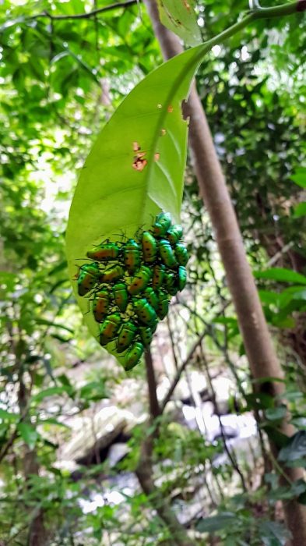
### The green leaf at (115, 170) — depth? Use mm. Roughly is fine. Number only.
272

### The cluster of jewel bug — depth? Use mm. Roughly is fine. Number only.
236

### Pixel (121, 136) — depth? Use mm. Roughly is fine. Number only.
272

### The metallic green beetle at (131, 256) — depth? Use mm. Roughly is fine. Number only.
242

### The beetle shell at (126, 336) — depth? Use mm. Roughly is fine. Number only.
239

